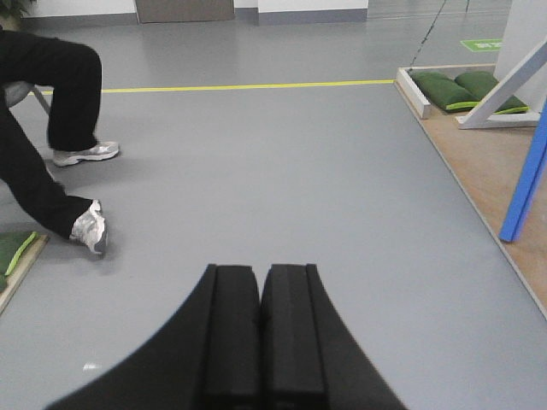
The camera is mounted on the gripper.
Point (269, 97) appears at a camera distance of 243.5 cm.
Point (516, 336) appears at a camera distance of 108.9 cm.
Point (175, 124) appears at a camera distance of 221.6 cm.
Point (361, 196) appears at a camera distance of 161.1 cm.
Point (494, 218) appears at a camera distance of 145.3 cm.
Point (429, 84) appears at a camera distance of 226.2 cm.
